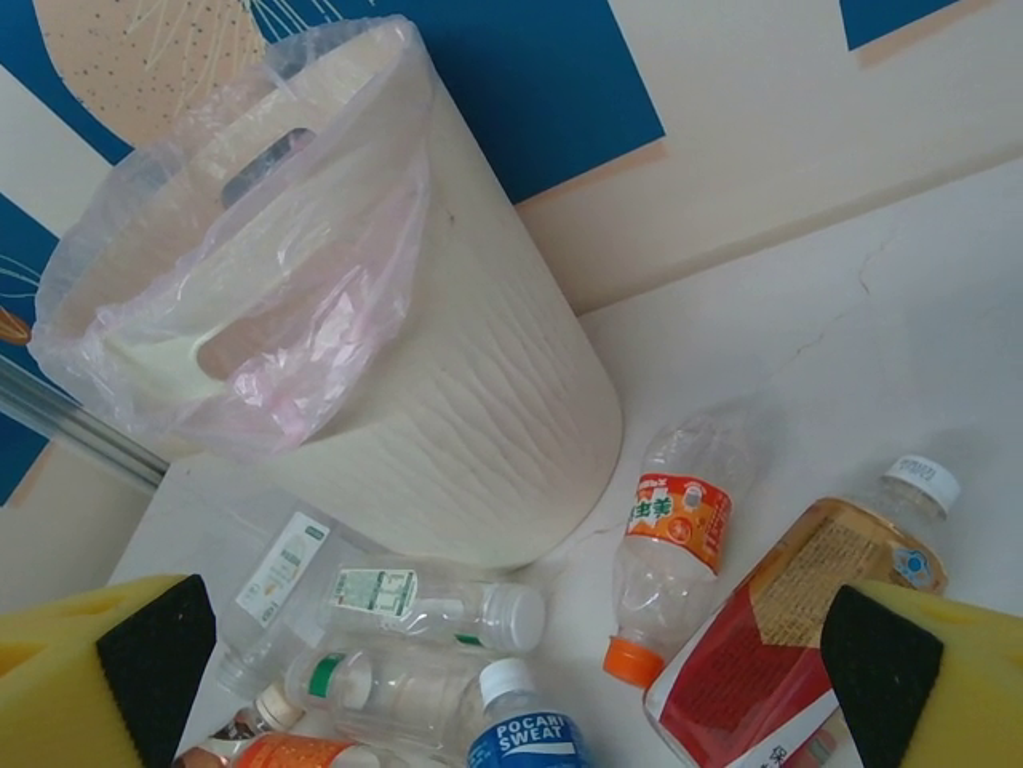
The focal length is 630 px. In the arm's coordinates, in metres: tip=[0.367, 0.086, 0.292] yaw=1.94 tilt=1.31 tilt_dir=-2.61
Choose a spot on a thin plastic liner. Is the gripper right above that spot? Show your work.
Thin plastic liner: pixel (320, 304)
Spot straight below the gripper: below the picture
Gap right in the picture ≈ -0.104 m
Gap up in the picture ≈ 0.164 m
Picture right, in the arm's axes = (cos(yaw), sin(yaw)) = (cos(1.94), sin(1.94)) = (-0.361, 0.933)
Picture up, in the arm's axes = (-sin(yaw), cos(yaw)) = (-0.933, -0.361)
Move = gap right × picture right + gap up × picture up = -0.104 × (-0.361, 0.933) + 0.164 × (-0.933, -0.361) = (-0.115, -0.156) m
New position = tip + move = (0.367, 0.086) + (-0.115, -0.156) = (0.252, -0.070) m
Distance to move = √((-0.115)² + (-0.156)²) = 0.194 m
Lined up (within 0.02 m)? 0.194 ≥ 0.02, so no
